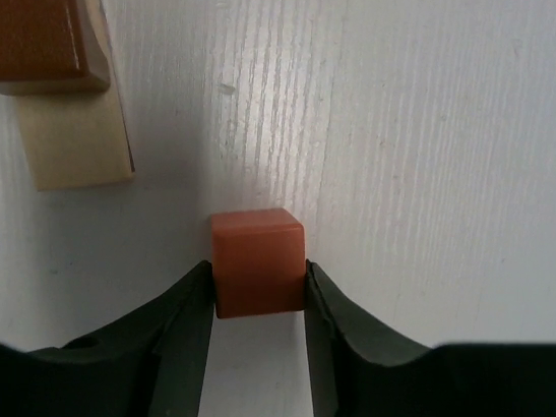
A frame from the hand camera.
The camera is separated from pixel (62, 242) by 14.1 centimetres.
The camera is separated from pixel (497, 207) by 17.2 centimetres.
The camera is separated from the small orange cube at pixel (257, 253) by 12.8 centimetres.
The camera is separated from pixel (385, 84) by 15.3 centimetres.
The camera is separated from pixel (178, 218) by 14.7 centimetres.
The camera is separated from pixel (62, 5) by 9.0 centimetres.
